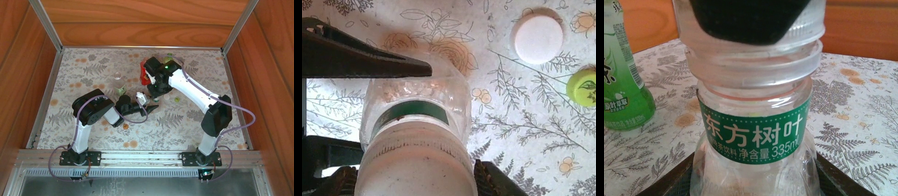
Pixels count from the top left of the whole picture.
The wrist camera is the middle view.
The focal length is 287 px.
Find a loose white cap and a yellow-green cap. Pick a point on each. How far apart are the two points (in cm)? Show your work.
Loose white cap: pixel (538, 37), depth ≈ 22.4 cm
Yellow-green cap: pixel (586, 86), depth ≈ 23.4 cm
Gap across the image ≈ 6.0 cm
Depth gap = 23.4 - 22.4 = 1.0 cm
Distance = sqrt(gap across the image^2 + depth gap^2) = sqrt(6.0^2 + 1.0^2) = 6.1 cm
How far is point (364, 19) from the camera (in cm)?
23.3
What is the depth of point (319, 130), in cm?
26.0
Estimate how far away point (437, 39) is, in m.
0.236
